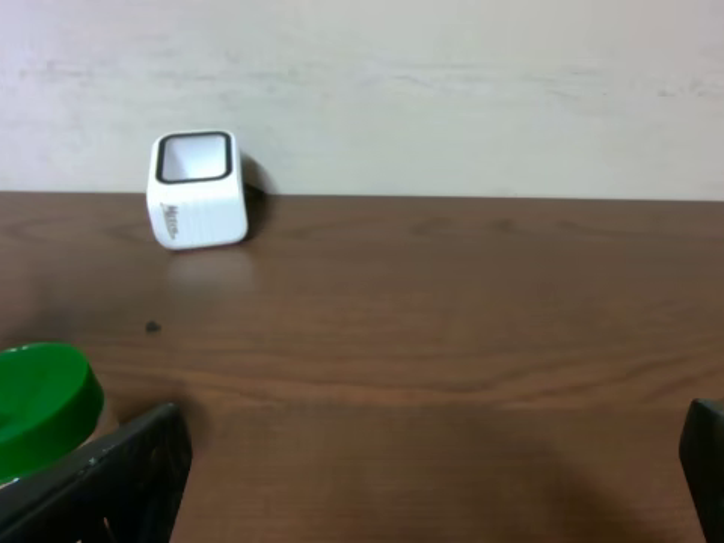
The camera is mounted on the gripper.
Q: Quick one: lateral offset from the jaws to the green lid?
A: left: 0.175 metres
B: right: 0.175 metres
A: A
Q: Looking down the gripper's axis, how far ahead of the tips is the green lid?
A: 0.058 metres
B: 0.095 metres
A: B
